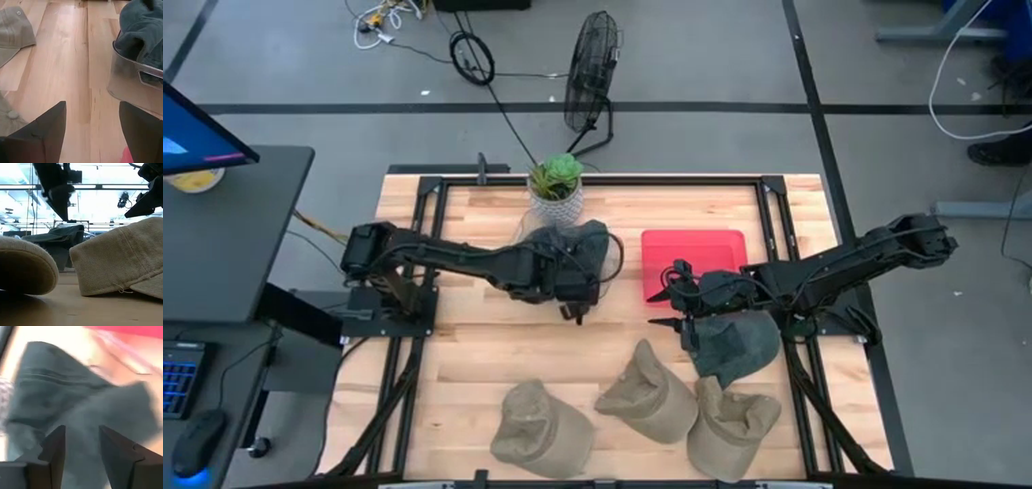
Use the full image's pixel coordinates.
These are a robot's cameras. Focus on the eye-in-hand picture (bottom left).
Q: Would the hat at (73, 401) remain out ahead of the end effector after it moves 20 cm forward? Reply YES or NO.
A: NO.
